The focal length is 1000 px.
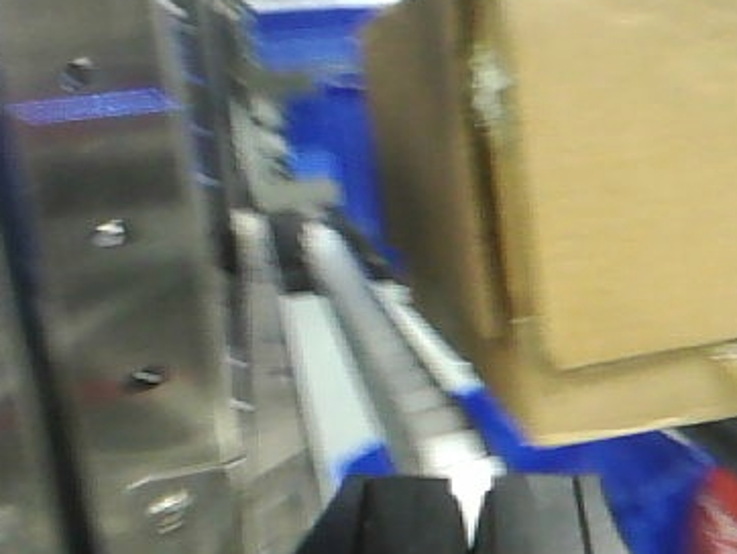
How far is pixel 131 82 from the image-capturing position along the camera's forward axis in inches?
11.84

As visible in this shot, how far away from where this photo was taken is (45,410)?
12.69 inches

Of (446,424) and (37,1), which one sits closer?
(37,1)

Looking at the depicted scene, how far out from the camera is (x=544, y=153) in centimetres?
39.5

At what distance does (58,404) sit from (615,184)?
0.22 metres

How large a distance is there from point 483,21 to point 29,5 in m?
0.18

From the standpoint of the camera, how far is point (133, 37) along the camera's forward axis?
298 millimetres

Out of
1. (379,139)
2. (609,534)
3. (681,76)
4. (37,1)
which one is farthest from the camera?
(379,139)

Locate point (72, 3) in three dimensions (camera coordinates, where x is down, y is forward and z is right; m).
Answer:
(-0.077, 0.292, -0.083)

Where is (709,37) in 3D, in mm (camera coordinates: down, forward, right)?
(-96, 392, 136)

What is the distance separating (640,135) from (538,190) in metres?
0.05

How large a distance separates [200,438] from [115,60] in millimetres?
129

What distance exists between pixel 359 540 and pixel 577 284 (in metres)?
0.33

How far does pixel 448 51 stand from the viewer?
16.38 inches

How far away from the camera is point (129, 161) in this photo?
0.30 metres

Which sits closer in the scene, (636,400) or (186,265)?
(186,265)

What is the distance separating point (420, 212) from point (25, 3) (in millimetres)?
281

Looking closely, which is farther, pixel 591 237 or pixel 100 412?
pixel 591 237

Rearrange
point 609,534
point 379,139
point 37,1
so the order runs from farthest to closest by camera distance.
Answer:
1. point 379,139
2. point 37,1
3. point 609,534

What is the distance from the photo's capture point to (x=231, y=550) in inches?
13.67

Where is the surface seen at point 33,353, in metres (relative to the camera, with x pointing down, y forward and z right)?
(0.023, 0.315, -0.100)

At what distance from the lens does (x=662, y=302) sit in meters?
0.41

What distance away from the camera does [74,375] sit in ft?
1.05
